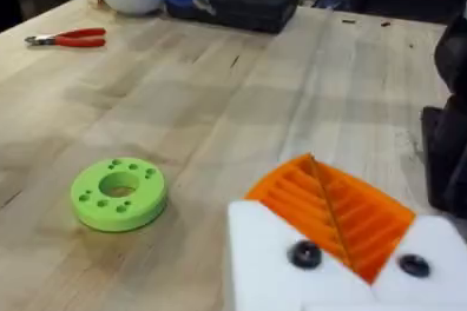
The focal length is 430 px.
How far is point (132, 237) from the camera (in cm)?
37.6
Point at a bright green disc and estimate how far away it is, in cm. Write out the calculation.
Location: (118, 192)
Edges: (71, 194), (165, 194)
Size in pixels = 165 - 71 = 94 px
True size ≈ 8.5 cm
Distance from the camera = focal length × true size / size in pixels = 430 × 8.5 / 94 = 38.9 cm
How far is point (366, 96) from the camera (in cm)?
60.4
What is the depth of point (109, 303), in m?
0.322
